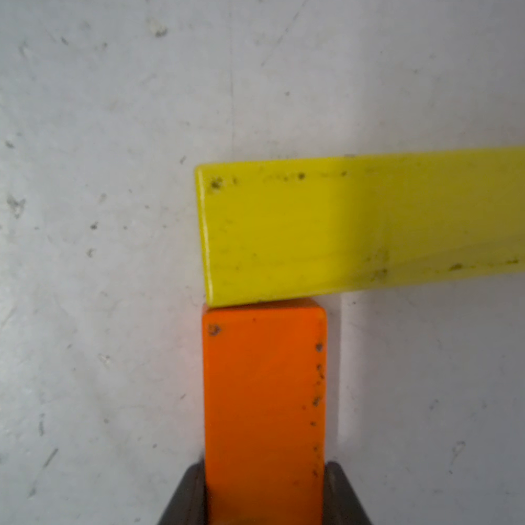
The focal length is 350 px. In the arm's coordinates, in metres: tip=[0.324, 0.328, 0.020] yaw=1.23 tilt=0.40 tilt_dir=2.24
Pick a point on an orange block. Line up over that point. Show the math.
Orange block: at (265, 403)
Where the gripper would land: (266, 483)
Error right in the picture: about -0.003 m
Error up in the picture: about 0.027 m
Picture right, in the arm's axes = (cos(yaw), sin(yaw)) = (cos(1.23), sin(1.23)) = (0.334, 0.942)
Picture up, in the arm's axes = (-sin(yaw), cos(yaw)) = (-0.942, 0.334)
Move = error right * picture right + error up * picture up = -0.003 * (0.334, 0.942) + 0.027 * (-0.942, 0.334) = (-0.026, 0.006) m
Target = tip + move = (0.324, 0.328) + (-0.026, 0.006) = (0.298, 0.334) m
Distance to move = sqrt((-0.026)^2 + 0.006^2) = 0.027 m
Lined up before the move (within 0.02 m)? 0.027 >= 0.02, so no
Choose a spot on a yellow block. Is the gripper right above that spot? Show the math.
Yellow block: at (378, 229)
Where the gripper would land: (266, 483)
Error right in the picture: about 0.023 m
Error up in the picture: about 0.064 m
Picture right, in the arm's axes = (cos(yaw), sin(yaw)) = (cos(1.23), sin(1.23)) = (0.334, 0.942)
Picture up, in the arm's axes = (-sin(yaw), cos(yaw)) = (-0.942, 0.334)
Move = error right * picture right + error up * picture up = 0.023 * (0.334, 0.942) + 0.064 * (-0.942, 0.334) = (-0.053, 0.043) m
Target = tip + move = (0.324, 0.328) + (-0.053, 0.043) = (0.271, 0.371) m
Distance to move = sqrt((-0.053)^2 + 0.043^2) = 0.068 m
Lined up (within 0.02 m)? 0.068 >= 0.02, so no
